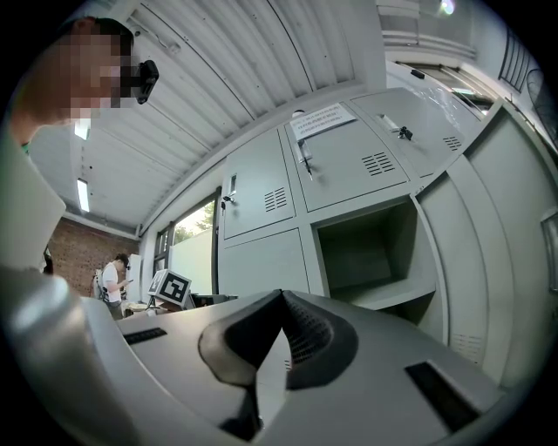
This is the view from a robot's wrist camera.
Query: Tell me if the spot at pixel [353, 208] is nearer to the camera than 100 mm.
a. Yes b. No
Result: b
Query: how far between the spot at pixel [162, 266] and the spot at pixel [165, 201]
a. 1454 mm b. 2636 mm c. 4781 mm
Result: a
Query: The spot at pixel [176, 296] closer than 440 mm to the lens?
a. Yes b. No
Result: a
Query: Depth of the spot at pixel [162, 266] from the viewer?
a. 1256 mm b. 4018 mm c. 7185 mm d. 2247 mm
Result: d
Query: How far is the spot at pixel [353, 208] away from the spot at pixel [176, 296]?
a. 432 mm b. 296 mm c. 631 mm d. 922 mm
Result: a
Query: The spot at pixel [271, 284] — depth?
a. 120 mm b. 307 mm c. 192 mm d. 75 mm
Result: b
